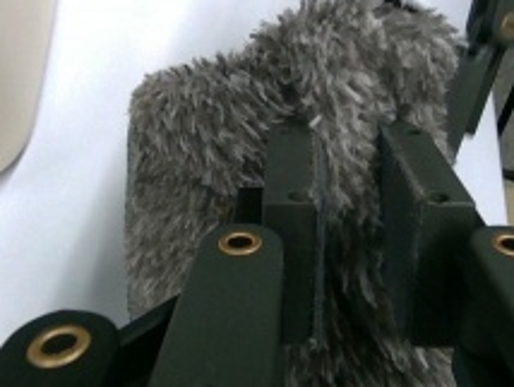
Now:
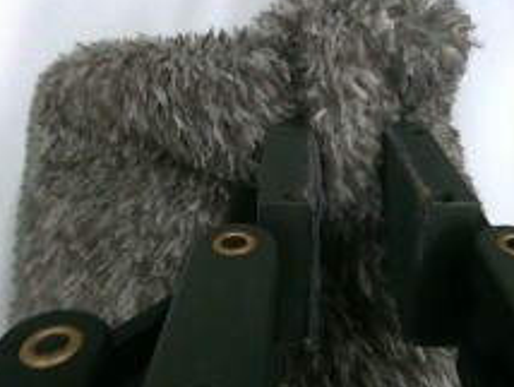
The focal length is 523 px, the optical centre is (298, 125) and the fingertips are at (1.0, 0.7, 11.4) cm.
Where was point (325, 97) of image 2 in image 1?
[320, 103]
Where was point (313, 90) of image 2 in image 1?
[308, 97]
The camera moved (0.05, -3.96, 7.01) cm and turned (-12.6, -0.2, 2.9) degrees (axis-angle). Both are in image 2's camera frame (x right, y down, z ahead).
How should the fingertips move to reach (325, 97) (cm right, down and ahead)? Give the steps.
Same point in image 1: (320, 103)
Lens distortion: small
Corrected for the turn = (320, 103) rotated by (12.6, 0.2, -2.9) degrees = (318, -16)
Shift in y = -16 - 97 = -113 px
Pixels from centre = -16 - 125 = -141 px
Depth = (focal length · move down - pixels from centre · move ahead) / shift = (523 · (-3.96) - (-141) · 7.01) / (-113) = (-2071.08 - (-988.41)) / (-113) = -1082.67 / (-113) = 9.6 cm
Right of the camera = (x - centre x) · depth / focal length = (325 - 298) · 9.6 / 523 = 0.5 cm
Down from the camera = (y - centre y) · depth / focal length = (97 - 125) · 9.6 / 523 = -0.5 cm
From the fingertips = (right, down, depth) - fingertips = (0.5, -0.5, 9.6) - (1.0, 0.7, 11.4) = (-0.5, -1.2, -1.8) cm
Between the fingers? maybe
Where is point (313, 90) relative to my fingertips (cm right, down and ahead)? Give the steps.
Same point in image 1: (308, 97)
Lens distortion: small
Corrected for the turn = (308, 97) rotated by (12.6, 0.2, -2.9) degrees = (306, -22)
Shift in y = -22 - 90 = -112 px
Pixels from centre = -22 - 125 = -147 px
Depth = (focal length · move down - pixels from centre · move ahead) / shift = (523 · (-3.96) - (-147) · 7.01) / (-112) = (-2071.08 - (-1030.47)) / (-112) = -1040.61 / (-112) = 9.3 cm
Right of the camera = (x - centre x) · depth / focal length = (313 - 298) · 9.3 / 523 = 0.3 cm
Down from the camera = (y - centre y) · depth / focal length = (90 - 125) · 9.3 / 523 = -0.6 cm
From the fingertips = (right, down, depth) - fingertips = (0.3, -0.6, 9.3) - (1.0, 0.7, 11.4) = (-0.7, -1.3, -2.1) cm
Between the fingers? no
